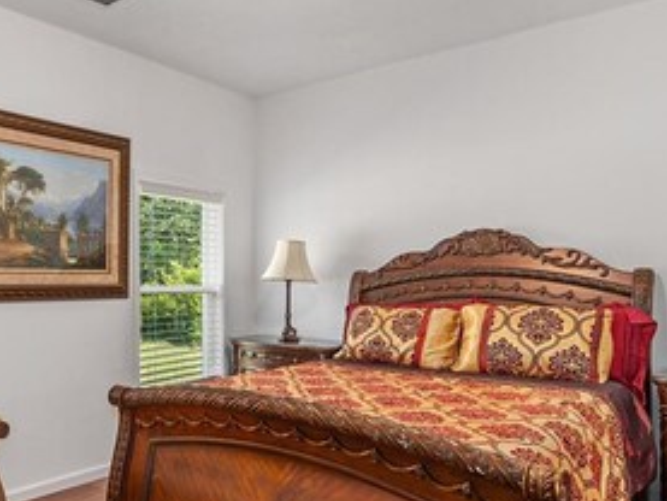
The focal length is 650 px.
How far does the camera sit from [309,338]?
497 cm

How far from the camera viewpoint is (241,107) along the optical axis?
517 centimetres

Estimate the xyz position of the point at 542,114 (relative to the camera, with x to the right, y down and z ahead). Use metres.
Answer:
(1.16, -0.80, 4.30)

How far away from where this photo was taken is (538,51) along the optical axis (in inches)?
170

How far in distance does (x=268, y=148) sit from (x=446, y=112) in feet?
4.64

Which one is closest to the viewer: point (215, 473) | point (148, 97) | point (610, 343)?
point (215, 473)

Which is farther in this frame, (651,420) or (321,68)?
(321,68)

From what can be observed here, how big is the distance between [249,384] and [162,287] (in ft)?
5.92

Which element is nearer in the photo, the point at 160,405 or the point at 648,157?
the point at 160,405

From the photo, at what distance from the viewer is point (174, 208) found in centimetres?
459

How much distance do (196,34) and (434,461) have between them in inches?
115

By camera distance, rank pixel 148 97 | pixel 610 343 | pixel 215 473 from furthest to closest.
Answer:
pixel 148 97 > pixel 610 343 > pixel 215 473

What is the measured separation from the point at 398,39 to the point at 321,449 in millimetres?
2893

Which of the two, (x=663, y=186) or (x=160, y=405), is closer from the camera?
(x=160, y=405)

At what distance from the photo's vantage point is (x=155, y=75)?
4301 millimetres

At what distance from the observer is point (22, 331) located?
336cm

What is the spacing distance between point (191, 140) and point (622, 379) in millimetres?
2981

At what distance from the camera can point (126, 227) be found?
404 centimetres

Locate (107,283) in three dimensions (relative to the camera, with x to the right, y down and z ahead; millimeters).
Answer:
(-1435, 204, 3882)

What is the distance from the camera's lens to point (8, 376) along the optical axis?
129 inches

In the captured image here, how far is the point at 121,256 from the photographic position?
3999 millimetres

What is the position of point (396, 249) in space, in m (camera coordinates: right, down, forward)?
(0.37, 0.00, 4.68)

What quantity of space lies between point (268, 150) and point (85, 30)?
1.90 m
